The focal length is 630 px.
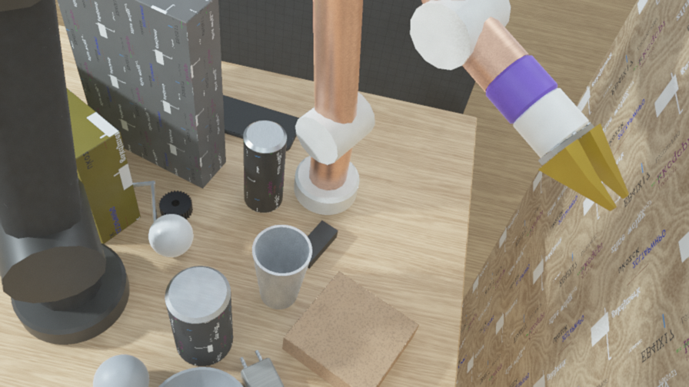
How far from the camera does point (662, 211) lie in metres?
0.63

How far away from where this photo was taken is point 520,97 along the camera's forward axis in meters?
0.57

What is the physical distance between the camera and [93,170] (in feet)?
2.29

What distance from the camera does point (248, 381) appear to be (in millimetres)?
690

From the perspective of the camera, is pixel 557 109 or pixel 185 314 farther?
pixel 185 314

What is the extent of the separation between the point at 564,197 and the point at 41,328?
71.9 centimetres

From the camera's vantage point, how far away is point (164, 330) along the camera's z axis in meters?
0.74

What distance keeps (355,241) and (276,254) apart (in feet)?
0.43

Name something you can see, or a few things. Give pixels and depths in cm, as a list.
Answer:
- box (349, 335): 72.4 cm
- block (321, 240): 82.0 cm
- can (201, 315): 62.5 cm
- cup (281, 258): 76.7 cm

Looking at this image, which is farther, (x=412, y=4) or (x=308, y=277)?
(x=412, y=4)

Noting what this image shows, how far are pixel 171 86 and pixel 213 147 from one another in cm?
12.5

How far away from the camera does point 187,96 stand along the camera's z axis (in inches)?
28.82

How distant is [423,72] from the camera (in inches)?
47.23

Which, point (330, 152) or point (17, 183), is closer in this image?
point (17, 183)

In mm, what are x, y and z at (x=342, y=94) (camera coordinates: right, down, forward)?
(-2, -113, 715)

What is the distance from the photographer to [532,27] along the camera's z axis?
240.9 centimetres

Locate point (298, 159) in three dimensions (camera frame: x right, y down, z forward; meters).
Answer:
(-0.067, -0.050, 0.920)

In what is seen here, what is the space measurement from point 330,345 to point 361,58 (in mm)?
653
